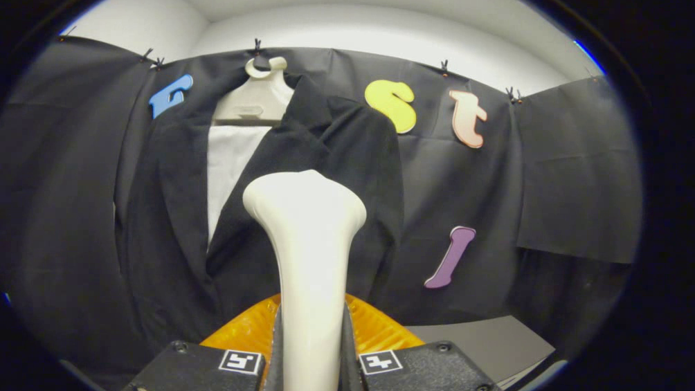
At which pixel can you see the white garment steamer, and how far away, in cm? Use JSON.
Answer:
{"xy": [307, 243], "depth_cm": 11.7}

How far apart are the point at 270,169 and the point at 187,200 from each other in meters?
0.11

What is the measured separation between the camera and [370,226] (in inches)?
10.00

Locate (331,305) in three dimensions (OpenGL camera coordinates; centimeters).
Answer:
(-0.7, -6.6, -10.3)

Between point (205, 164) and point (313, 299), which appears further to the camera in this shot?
point (205, 164)

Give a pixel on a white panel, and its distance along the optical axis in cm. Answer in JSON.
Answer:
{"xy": [230, 160], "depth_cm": 24.6}

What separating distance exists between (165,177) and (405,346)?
0.990 feet

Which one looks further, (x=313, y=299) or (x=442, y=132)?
(x=442, y=132)

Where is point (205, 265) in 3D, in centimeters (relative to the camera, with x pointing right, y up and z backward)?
(-16.1, -9.2, -20.6)

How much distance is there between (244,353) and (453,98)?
3.391 feet

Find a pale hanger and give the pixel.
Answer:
(258, 102)

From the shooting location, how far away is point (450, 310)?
79.0cm

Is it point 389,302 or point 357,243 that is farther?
point 389,302

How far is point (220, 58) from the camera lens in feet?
2.34

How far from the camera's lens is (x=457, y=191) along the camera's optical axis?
760 mm

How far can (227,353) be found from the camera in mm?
51

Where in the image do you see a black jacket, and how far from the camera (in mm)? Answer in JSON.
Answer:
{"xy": [172, 216], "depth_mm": 202}

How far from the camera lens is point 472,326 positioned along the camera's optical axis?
1.606 ft

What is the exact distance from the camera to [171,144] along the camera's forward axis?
0.703 ft

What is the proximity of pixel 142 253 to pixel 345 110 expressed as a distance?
35.5 cm

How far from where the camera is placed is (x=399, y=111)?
2.504 feet
